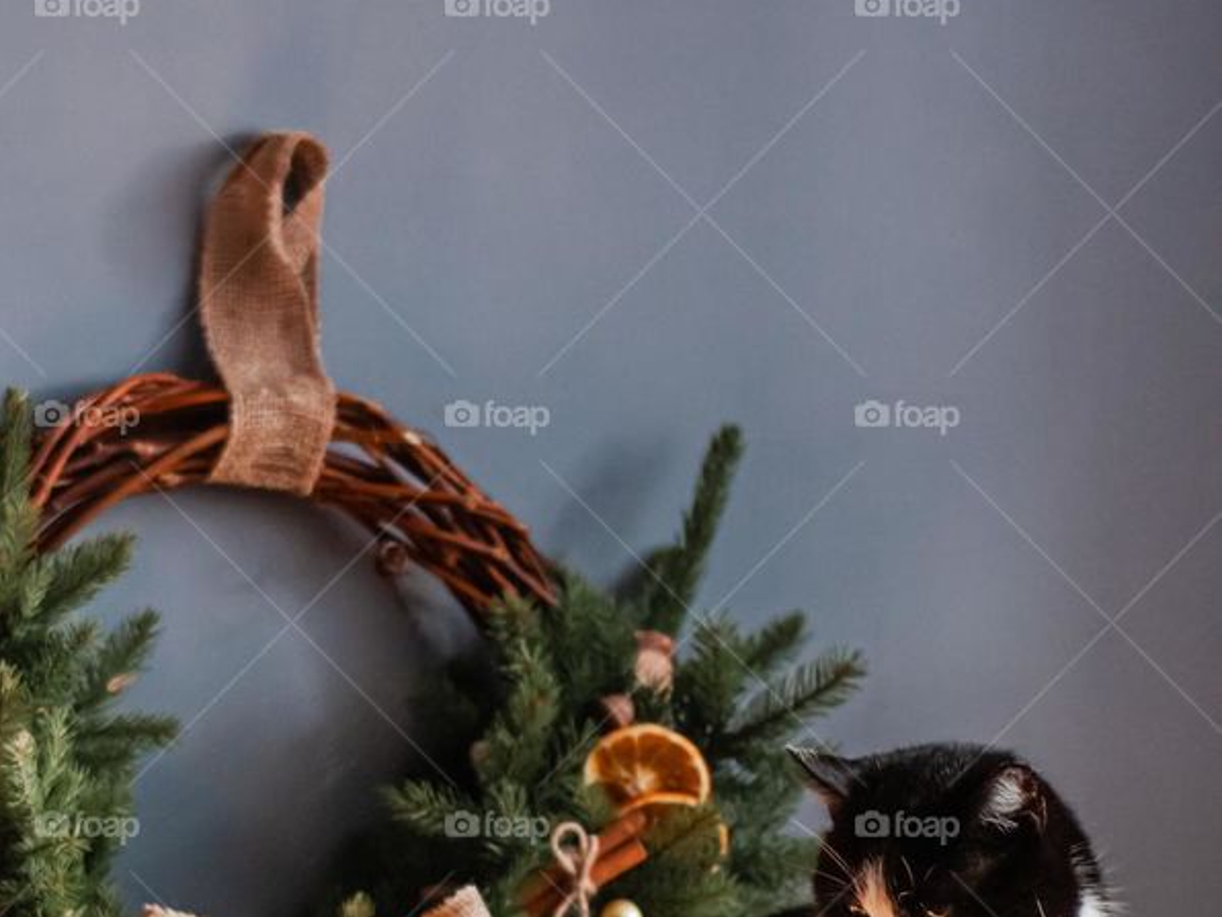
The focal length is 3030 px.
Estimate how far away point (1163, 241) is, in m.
1.489
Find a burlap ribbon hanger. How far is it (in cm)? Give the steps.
Position in the image: (269, 314)
Edge pixels: (267, 134), (271, 489)
Apparent size = √((271 − 267)² + (489 − 134)²) = 355 px
True size ≈ 16.1 cm
Distance = focal length × true size ÷ apparent size = 3030 × 16.1 ÷ 355 = 137.4 cm
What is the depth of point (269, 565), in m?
1.404
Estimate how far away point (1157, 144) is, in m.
1.491
